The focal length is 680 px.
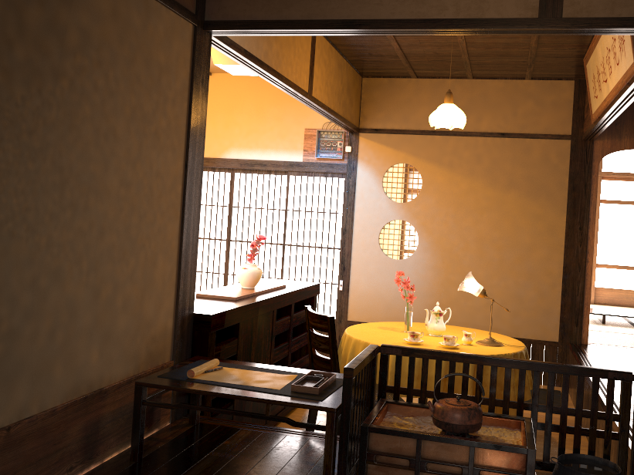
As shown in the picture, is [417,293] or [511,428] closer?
[511,428]

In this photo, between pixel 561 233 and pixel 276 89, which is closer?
pixel 561 233

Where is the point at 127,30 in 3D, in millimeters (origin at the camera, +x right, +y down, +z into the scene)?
(-791, -864, 2840)

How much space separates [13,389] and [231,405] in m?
1.82

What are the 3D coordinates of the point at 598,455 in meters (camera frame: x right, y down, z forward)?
(1.86, 1.44, 4.53)

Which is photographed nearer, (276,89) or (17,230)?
(17,230)

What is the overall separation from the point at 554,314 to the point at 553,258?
55cm

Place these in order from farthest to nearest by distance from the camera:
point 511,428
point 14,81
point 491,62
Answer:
point 491,62
point 511,428
point 14,81

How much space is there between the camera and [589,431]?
2.99 metres

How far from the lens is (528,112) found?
6785 millimetres

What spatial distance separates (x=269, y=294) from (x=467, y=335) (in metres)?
1.41

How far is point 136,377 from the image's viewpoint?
3121mm

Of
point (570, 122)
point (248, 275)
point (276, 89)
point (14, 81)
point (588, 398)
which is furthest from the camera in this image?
point (276, 89)

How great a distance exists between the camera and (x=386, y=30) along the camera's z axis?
10.7 ft

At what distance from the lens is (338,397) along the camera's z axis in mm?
2866

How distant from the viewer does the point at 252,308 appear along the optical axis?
421cm

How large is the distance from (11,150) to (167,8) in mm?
1227

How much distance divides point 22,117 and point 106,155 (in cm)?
51

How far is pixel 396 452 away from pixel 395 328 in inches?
107

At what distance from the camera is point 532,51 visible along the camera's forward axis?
5673mm

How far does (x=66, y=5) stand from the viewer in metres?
2.45

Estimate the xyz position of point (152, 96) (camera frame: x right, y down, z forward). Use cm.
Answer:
(-74, -64, 308)

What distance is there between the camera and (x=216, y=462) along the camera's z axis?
2.98 m
